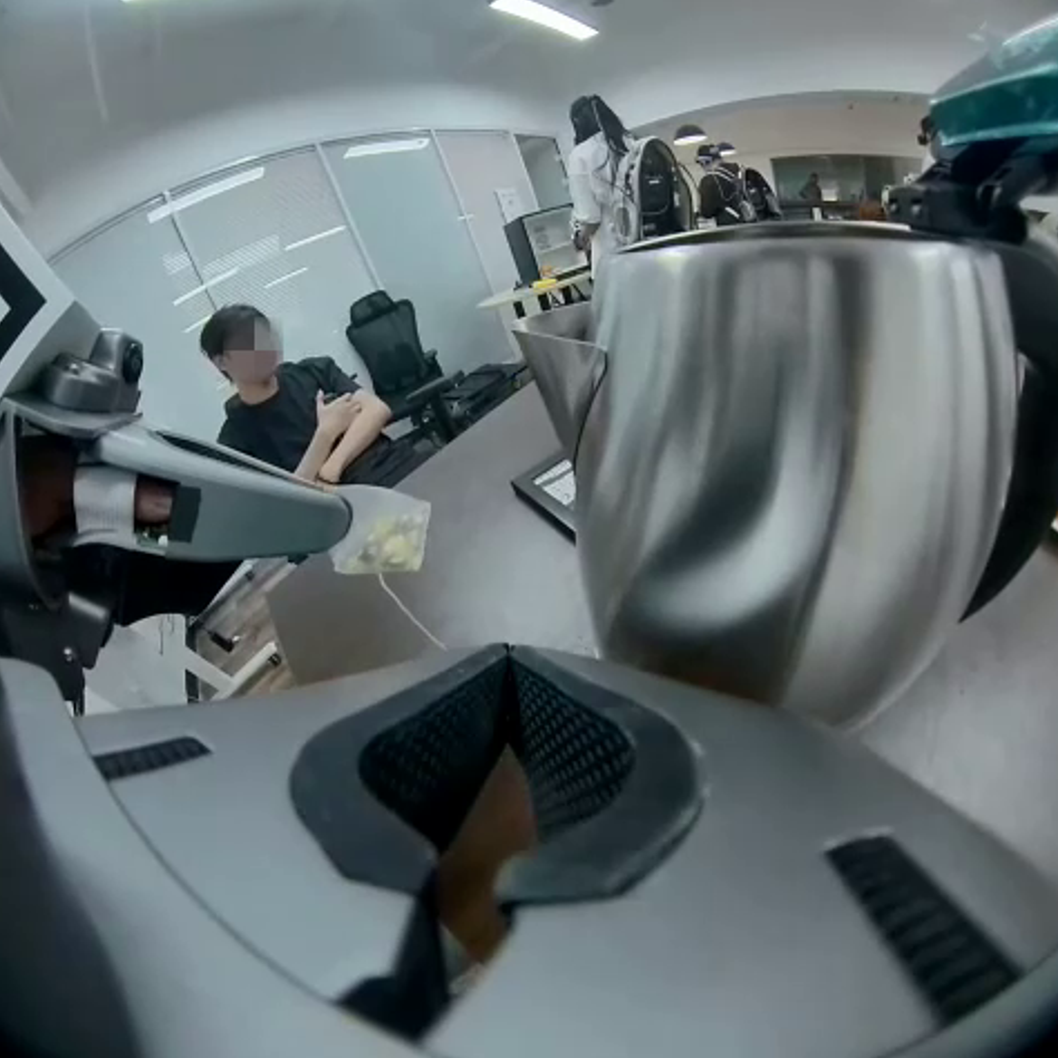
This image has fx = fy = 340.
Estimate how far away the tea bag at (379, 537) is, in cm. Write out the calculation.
Physical size ≈ 4.2 cm
Endpoints: (379, 487), (379, 574)
Size in pixels = 574 - 487 = 87 px
Depth = focal length · physical size / size in pixels = 340 · 4.2 / 87 = 16.4 cm
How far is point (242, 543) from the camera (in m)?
0.102
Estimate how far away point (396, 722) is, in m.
0.061
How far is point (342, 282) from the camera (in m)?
2.151
